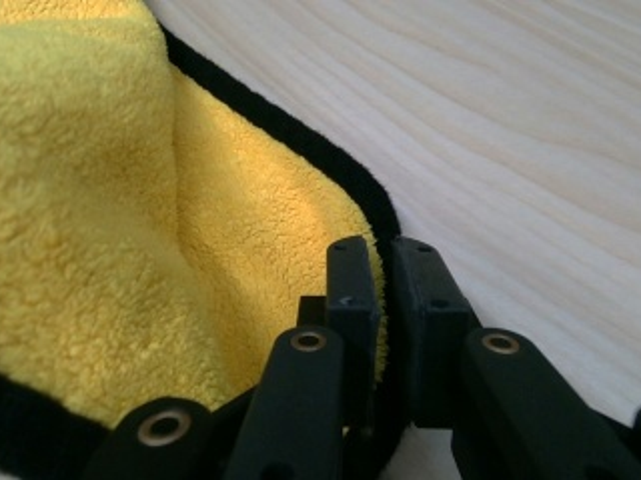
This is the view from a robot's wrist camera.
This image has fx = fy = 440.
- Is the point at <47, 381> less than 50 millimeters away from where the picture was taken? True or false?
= false
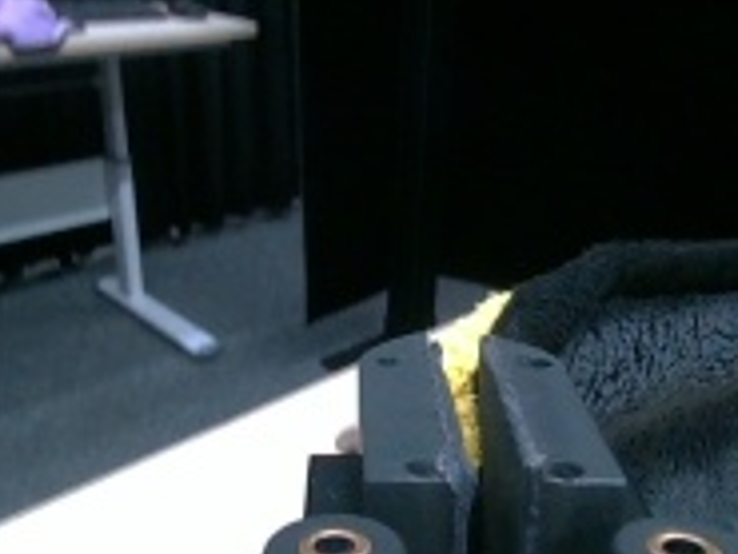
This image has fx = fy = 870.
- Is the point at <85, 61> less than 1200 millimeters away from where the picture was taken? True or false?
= false
